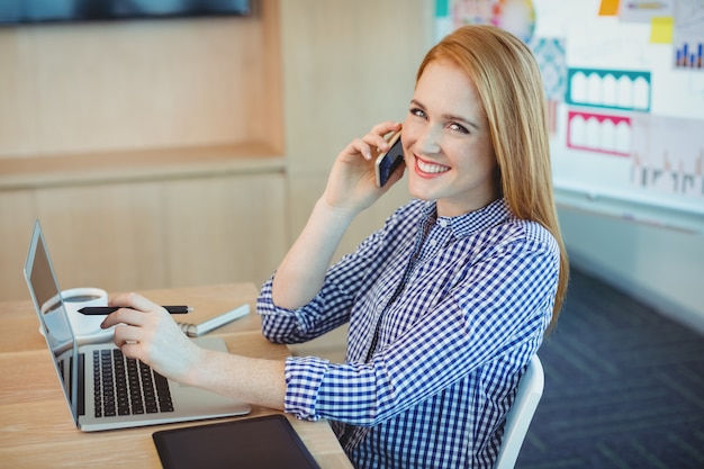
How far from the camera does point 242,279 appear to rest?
11.3ft

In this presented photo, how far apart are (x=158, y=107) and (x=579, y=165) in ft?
5.12

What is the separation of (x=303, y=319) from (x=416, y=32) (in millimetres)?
1776

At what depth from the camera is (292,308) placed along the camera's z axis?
177cm

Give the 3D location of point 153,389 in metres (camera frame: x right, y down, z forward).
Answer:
(-0.31, 0.25, 1.50)

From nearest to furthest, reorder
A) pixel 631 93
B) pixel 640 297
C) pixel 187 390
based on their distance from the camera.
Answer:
1. pixel 187 390
2. pixel 631 93
3. pixel 640 297

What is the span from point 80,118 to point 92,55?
0.24 m

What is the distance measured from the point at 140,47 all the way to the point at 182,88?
8.4 inches

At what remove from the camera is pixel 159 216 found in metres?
3.29

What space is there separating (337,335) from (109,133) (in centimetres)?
114

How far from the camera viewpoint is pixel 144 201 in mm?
3258

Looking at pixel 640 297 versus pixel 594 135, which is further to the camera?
pixel 640 297

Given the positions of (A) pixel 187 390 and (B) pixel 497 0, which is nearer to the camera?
(A) pixel 187 390

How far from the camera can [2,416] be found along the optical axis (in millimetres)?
1444

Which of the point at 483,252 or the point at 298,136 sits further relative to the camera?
the point at 298,136

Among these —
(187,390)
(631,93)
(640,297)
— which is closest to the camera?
(187,390)

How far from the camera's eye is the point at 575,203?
3.18 meters

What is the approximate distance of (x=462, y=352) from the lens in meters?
1.38

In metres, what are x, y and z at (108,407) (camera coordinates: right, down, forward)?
(-0.37, 0.26, 1.44)

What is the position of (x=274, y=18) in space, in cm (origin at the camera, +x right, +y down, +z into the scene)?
(-27, -74, 328)

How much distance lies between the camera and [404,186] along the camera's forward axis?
3430mm

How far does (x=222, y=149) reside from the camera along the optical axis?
354cm

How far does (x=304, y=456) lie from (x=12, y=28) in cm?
258
